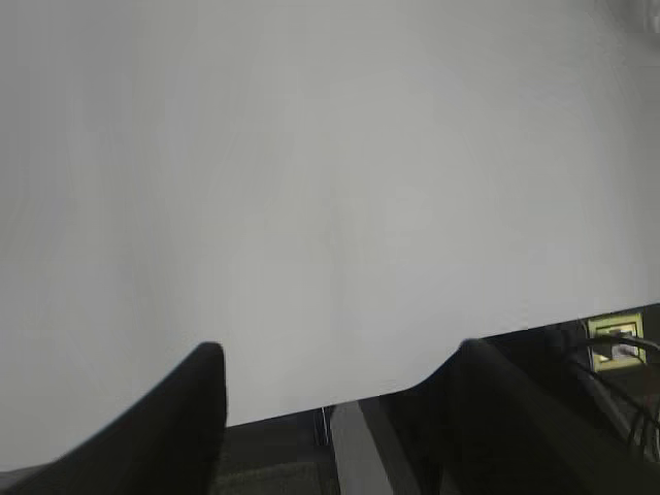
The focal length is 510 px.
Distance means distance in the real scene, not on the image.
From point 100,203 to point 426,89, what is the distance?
23.9 centimetres

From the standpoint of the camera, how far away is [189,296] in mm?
357

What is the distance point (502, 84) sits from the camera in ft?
1.163

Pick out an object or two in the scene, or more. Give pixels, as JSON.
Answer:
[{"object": "grey frame leg", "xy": [356, 454]}]

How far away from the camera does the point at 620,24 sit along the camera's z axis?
0.354 meters

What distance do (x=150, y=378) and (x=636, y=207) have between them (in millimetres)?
363

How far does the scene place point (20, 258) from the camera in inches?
13.90

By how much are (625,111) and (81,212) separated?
384 mm

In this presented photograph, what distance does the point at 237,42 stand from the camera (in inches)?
13.74

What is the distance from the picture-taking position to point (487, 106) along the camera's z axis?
35.5cm

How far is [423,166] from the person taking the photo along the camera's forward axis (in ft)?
1.170

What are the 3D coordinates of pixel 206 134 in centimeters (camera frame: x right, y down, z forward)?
(-8.5, -6.7, 35.2)

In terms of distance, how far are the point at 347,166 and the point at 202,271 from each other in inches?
4.94

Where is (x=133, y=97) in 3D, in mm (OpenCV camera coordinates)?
(-134, -91, 349)

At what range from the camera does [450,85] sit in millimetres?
354
